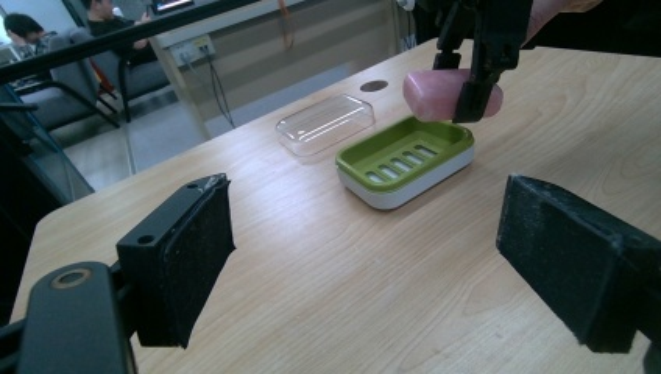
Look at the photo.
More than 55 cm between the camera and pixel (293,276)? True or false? false
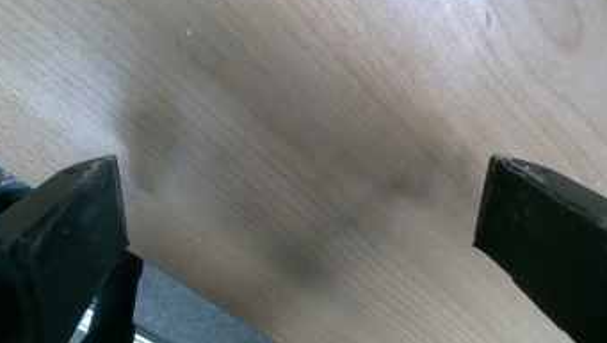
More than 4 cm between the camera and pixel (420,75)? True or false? true
